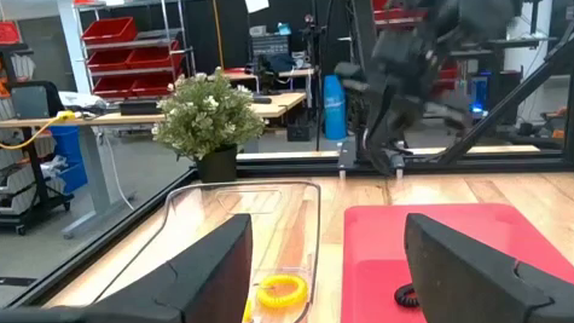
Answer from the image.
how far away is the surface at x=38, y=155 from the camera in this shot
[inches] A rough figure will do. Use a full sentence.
From the lens, the surface at x=38, y=155 is about 118 inches away.

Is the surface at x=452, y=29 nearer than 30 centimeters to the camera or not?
No.

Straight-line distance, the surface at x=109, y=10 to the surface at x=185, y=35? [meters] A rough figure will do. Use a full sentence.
A string stretched from the surface at x=109, y=10 to the surface at x=185, y=35 would measure 1.00 meters.

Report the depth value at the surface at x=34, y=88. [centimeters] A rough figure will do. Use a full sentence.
From the lens, the surface at x=34, y=88 is about 257 centimeters away.

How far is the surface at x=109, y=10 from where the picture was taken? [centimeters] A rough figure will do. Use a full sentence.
The surface at x=109, y=10 has a depth from the camera of 485 centimeters.

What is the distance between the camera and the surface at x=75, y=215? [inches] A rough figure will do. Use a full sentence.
The distance from the camera to the surface at x=75, y=215 is 123 inches.

